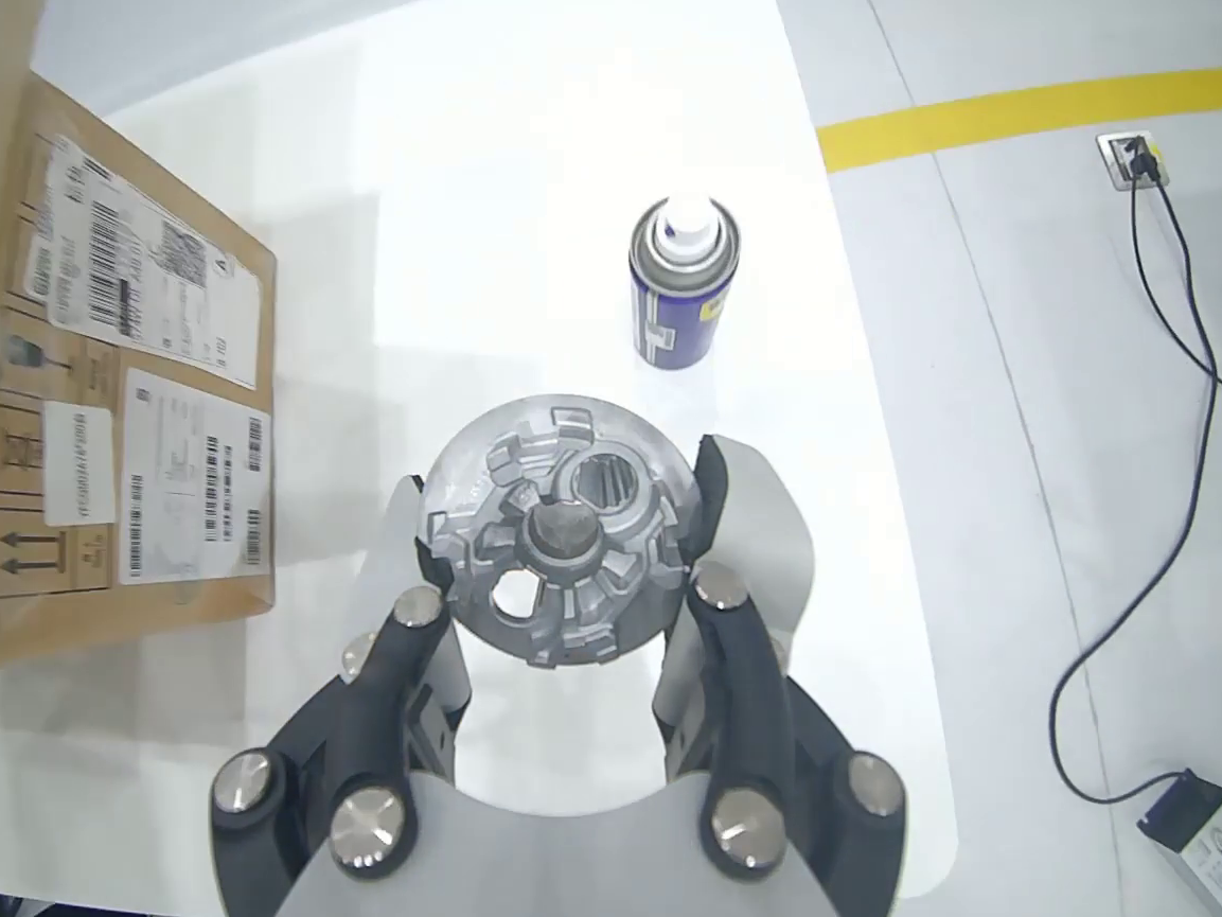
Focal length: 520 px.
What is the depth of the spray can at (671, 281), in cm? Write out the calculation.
Physical size ~ 4.1 cm
Edges: (632, 281), (732, 281)
Size in the image = 732 - 632 = 100 px
Distance from the camera = focal length * physical size / size in the image = 520 * 4.1 / 100 = 21.3 cm
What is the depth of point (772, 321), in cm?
28.3
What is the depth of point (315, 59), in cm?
34.7
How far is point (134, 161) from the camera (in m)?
0.23
